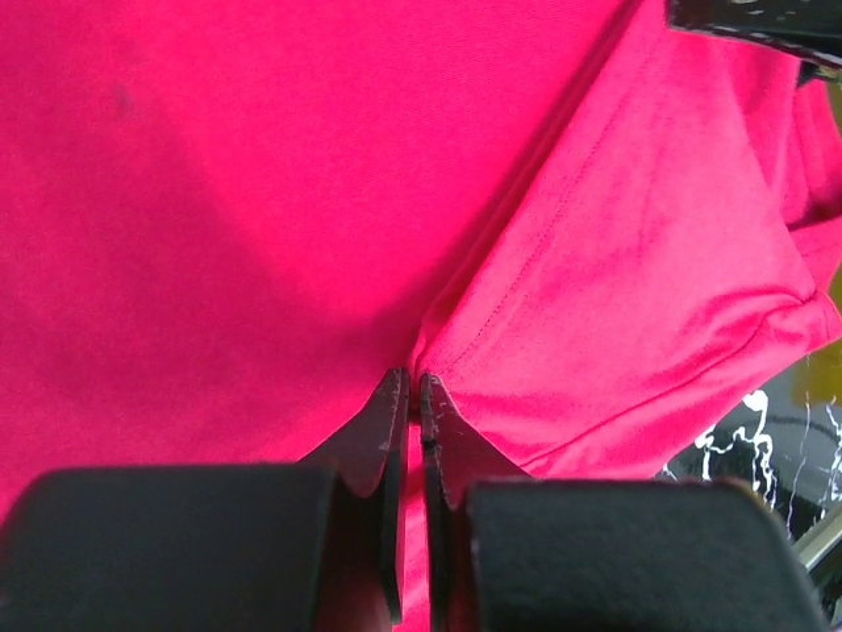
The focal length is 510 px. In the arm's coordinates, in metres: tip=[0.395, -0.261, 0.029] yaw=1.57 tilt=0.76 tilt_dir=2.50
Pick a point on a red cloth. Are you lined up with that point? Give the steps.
Red cloth: at (562, 207)
Spot straight below the gripper: (416, 387)
Error right in the image ≈ 0.058 m
Error up in the image ≈ 0.050 m
Image right, in the arm's axes = (cos(yaw), sin(yaw)) = (cos(1.57), sin(1.57)) = (0.001, 1.000)
Image up, in the arm's axes = (-sin(yaw), cos(yaw)) = (-1.000, 0.001)
Move = error right * image right + error up * image up = 0.058 * (0.001, 1.000) + 0.050 * (-1.000, 0.001) = (-0.050, 0.058) m
New position = tip + move = (0.395, -0.261) + (-0.050, 0.058) = (0.345, -0.203) m
Length of the move = sqrt((-0.050)^2 + 0.058^2) = 0.077 m
Lined up (within 0.02 m)? 0.077 >= 0.02, so no
